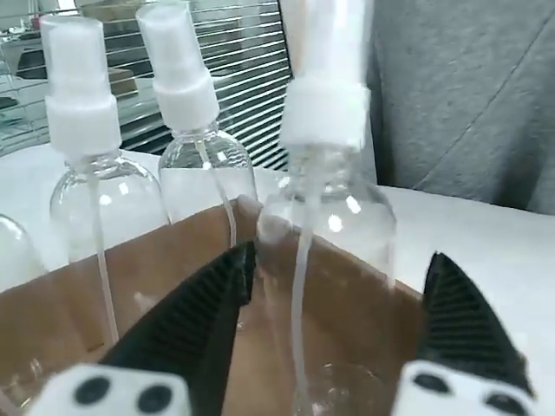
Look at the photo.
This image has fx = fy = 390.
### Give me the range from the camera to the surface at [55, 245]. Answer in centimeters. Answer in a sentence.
That's 30.7 cm.

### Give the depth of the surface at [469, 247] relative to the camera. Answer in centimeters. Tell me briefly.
24.6 cm or so.

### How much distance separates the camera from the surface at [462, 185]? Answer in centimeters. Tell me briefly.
Roughly 29.3 cm.

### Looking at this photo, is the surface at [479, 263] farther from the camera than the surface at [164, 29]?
Yes

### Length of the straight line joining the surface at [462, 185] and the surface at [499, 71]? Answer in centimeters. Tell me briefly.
Around 8.4 cm.

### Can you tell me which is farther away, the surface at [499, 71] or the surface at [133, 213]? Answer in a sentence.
The more distant is the surface at [499, 71].

